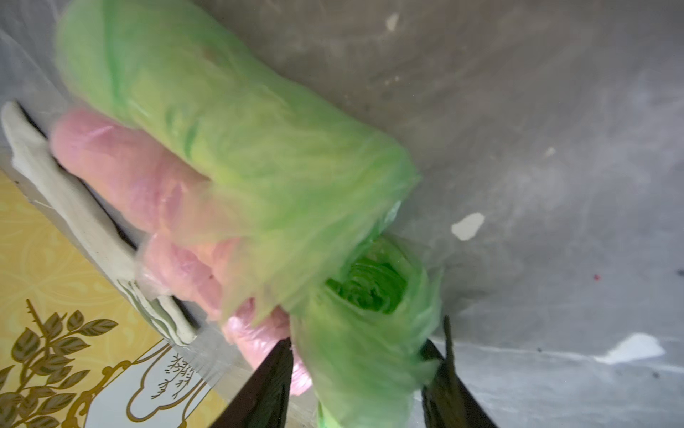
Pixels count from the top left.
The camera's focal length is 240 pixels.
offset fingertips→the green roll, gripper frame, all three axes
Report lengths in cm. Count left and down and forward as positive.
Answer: [-1, -3, -1]
